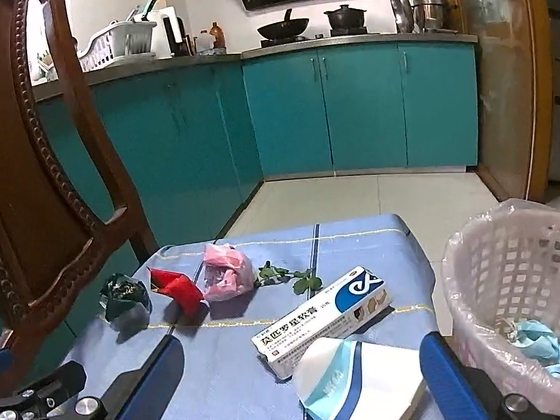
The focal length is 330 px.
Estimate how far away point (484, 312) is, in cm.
38.8
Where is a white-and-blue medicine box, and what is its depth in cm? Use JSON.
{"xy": [325, 324], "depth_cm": 28.3}
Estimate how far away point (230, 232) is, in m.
1.485
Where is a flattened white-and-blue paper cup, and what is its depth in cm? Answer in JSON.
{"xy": [362, 396], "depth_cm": 20.8}
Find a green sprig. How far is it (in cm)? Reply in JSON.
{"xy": [307, 282], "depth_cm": 37.0}
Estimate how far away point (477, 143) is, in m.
1.582
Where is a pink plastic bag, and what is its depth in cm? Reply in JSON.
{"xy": [227, 271], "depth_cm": 35.5}
